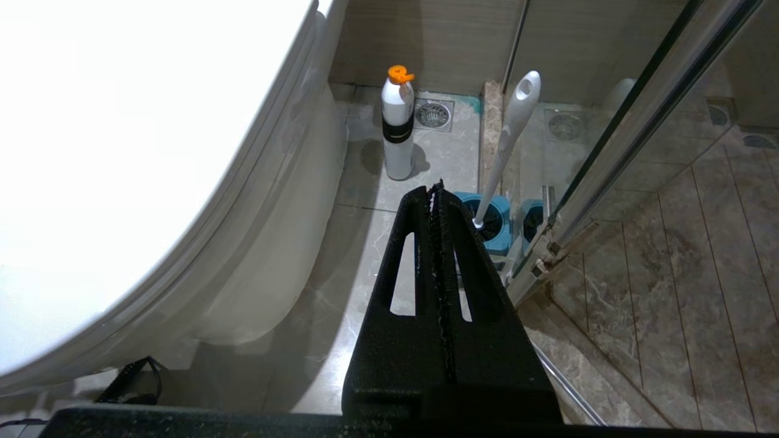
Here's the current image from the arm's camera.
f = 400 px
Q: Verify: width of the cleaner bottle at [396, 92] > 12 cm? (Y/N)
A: N
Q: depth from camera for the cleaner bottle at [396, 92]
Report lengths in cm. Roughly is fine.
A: about 65 cm
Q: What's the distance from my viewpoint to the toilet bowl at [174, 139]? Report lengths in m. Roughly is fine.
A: about 0.35 m
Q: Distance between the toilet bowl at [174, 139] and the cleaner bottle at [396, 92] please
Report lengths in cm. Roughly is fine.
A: about 39 cm
